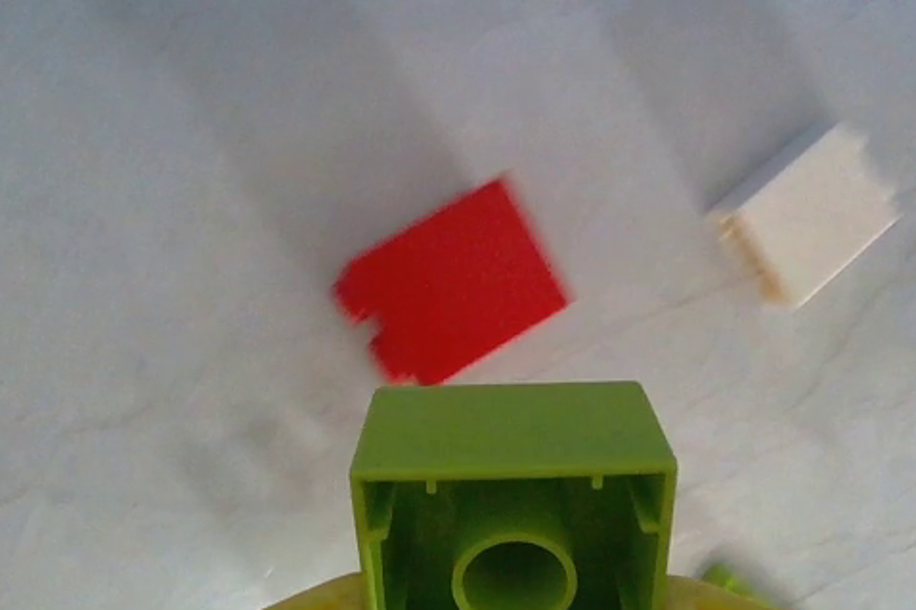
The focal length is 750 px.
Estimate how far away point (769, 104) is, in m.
0.201
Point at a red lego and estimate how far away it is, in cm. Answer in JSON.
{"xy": [454, 285], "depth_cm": 15.6}
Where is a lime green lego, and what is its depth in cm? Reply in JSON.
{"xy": [513, 505], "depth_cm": 8.2}
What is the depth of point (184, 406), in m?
0.176
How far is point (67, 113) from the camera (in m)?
0.162
